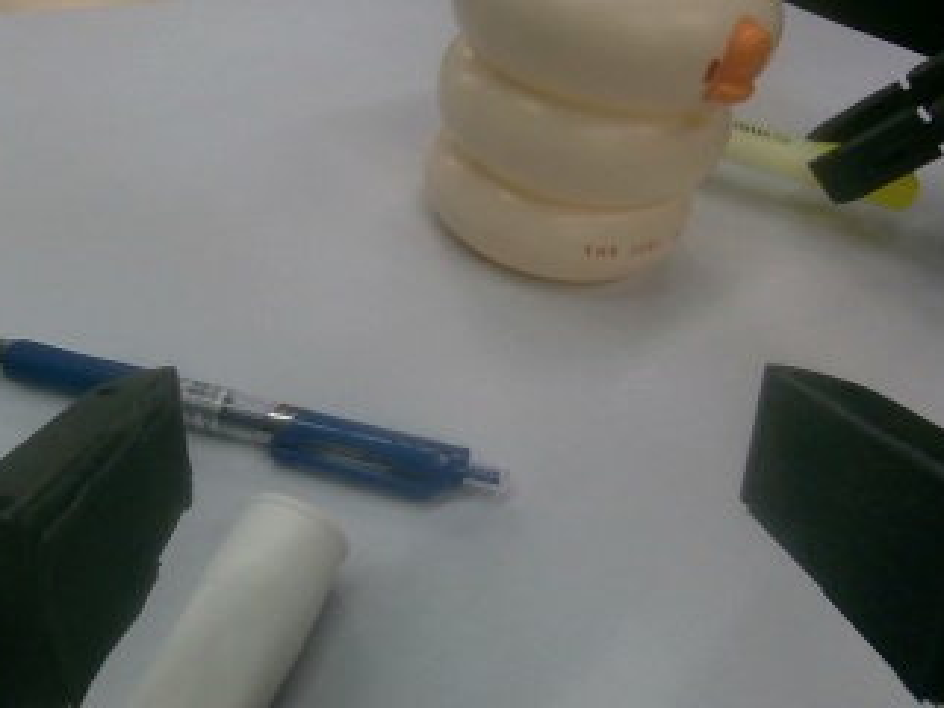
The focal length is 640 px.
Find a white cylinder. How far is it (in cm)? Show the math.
Location: (252, 600)
Endpoints: (195, 591), (298, 653)
Span in the image = √((298 − 195)² + (653 − 591)²) = 120 px
Physical span ≈ 2.3 cm
Distance = focal length × physical span / span in the image = 640 × 2.3 / 120 = 12.3 cm
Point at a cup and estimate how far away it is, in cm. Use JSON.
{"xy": [582, 146], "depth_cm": 19.1}
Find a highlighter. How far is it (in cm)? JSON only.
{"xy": [780, 151], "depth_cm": 28.0}
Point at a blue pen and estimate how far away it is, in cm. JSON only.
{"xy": [340, 441], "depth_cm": 16.3}
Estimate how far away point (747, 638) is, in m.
0.149
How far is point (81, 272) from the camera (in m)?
0.208
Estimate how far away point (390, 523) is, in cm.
15.9
